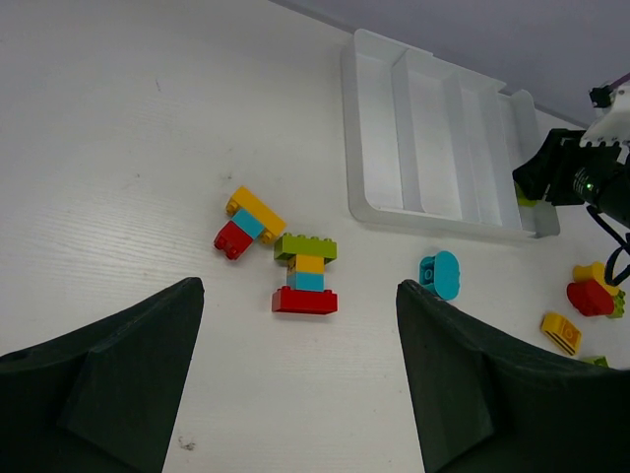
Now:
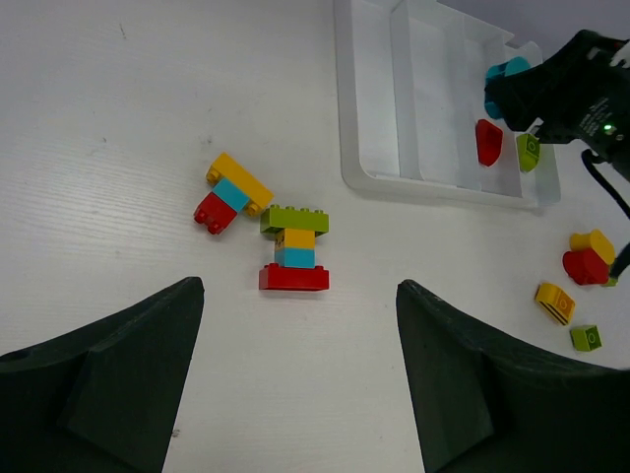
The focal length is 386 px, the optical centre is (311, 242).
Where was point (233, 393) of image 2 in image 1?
[246, 410]
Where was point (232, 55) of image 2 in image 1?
[251, 104]
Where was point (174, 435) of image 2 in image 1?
[189, 447]
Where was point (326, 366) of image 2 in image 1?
[335, 387]
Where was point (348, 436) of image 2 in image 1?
[358, 458]
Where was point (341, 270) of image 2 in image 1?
[349, 296]
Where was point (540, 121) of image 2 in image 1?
moved
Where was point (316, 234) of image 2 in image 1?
[325, 260]
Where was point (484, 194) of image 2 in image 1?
[484, 226]
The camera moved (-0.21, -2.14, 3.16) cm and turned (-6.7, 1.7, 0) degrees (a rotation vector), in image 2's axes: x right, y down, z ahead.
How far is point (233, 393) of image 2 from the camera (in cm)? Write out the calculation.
Same point in image 1: (246, 410)
Lens distortion: small
Corrected for the turn = (246, 410) rotated by (6.7, -1.7, 0) degrees = (237, 359)
Shift in y = 359 − 393 = -34 px
Pixels from centre = 359 − 242 = 117 px
Depth = (focal length × move down − pixels from centre × move ahead) ÷ shift = (386 × (-2.14) − 117 × 3.16) ÷ (-34) = (-826.04 − 369.72) ÷ (-34) = -1195.76 ÷ (-34) = 35.2 cm
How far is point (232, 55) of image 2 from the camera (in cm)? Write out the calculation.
Same point in image 1: (251, 104)
Lens distortion: small
Corrected for the turn = (251, 104) rotated by (6.7, -1.7, 0) degrees = (236, 50)
Shift in y = 50 − 55 = -5 px, too small to triangulate
Depth ≈ 41.3 cm
